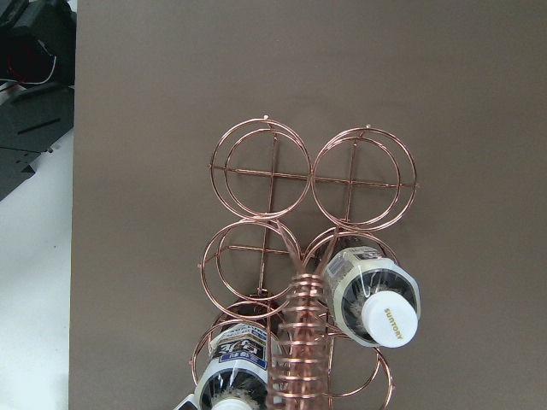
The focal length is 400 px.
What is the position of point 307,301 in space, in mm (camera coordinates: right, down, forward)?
(23, 65, 276)

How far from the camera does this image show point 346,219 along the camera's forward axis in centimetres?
44.3

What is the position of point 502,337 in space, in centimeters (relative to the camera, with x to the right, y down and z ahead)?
(25.1, 14.4, 43.7)

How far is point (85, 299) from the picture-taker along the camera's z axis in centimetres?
47.2

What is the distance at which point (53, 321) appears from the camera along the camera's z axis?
0.58 meters

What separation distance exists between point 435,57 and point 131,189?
0.37 m

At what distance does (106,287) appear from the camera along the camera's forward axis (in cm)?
47.0

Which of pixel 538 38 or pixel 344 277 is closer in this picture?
pixel 344 277

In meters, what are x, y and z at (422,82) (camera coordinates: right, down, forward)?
(0.162, -0.137, 0.435)

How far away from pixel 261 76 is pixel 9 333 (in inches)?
20.73

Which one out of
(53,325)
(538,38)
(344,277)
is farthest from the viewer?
(53,325)

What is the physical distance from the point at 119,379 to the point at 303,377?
32.0cm

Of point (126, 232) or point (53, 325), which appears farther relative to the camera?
point (53, 325)

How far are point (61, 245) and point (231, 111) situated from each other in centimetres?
33.2

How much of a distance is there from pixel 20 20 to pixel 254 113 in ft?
0.90

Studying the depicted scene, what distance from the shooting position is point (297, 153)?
0.45m

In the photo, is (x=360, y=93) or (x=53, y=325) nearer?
(x=360, y=93)

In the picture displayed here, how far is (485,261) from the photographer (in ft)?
1.43

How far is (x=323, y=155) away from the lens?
44.0cm

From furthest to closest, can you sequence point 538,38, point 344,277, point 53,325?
point 53,325
point 538,38
point 344,277

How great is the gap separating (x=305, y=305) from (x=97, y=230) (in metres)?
0.30

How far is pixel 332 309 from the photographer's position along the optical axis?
27.1cm

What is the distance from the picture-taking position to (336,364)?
452 millimetres
